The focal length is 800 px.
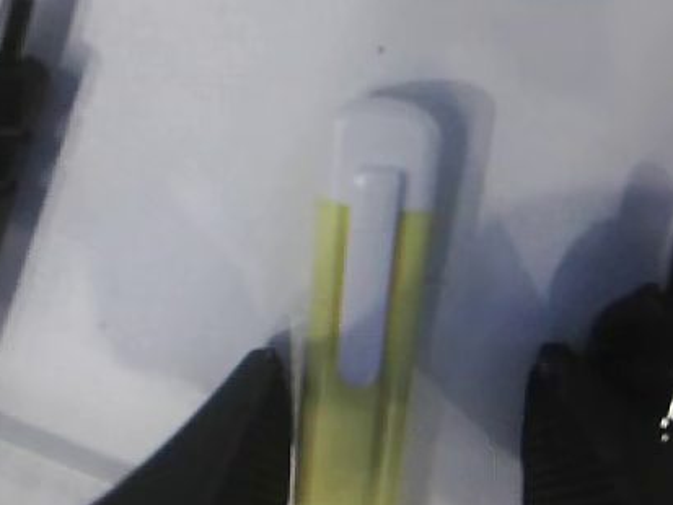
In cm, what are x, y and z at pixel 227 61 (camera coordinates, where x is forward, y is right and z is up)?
(10.9, -1.5, 2.6)

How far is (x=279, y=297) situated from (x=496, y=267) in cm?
3.2

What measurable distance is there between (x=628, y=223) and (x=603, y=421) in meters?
0.03

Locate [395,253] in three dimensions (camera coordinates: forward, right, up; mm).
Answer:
(103, 8, 0)

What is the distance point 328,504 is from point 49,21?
0.08 m

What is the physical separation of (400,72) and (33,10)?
1.88 inches

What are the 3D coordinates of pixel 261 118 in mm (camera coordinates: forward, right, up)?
(111, -10, 19)

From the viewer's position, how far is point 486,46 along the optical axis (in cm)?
10.3

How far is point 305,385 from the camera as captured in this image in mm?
116

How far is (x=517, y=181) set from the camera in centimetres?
10.9

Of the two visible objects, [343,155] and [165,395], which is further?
[165,395]

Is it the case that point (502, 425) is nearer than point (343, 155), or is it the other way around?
point (343, 155)

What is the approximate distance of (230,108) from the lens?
0.365 feet

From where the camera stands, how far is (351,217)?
3.97 inches

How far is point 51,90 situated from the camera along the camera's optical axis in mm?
114

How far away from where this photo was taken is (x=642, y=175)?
106 mm

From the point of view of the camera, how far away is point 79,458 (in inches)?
5.35

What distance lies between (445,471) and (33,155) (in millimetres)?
77

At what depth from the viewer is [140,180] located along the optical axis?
0.12 meters

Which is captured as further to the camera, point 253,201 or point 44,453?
point 44,453

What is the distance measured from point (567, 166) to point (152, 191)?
0.193ft
